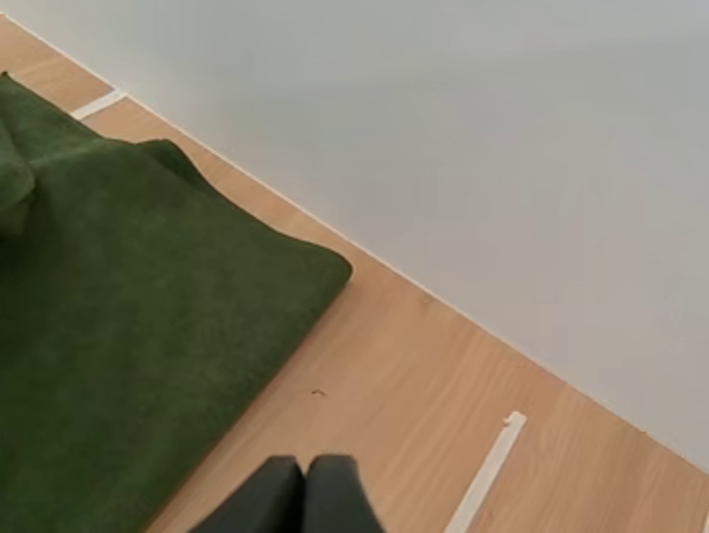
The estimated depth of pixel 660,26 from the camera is 43.9cm.
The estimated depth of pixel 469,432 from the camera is 54.9cm.
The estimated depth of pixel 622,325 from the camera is 55.7cm.
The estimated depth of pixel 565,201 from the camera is 53.1cm.
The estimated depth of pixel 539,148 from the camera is 52.0cm.
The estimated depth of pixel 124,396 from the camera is 48.8cm.
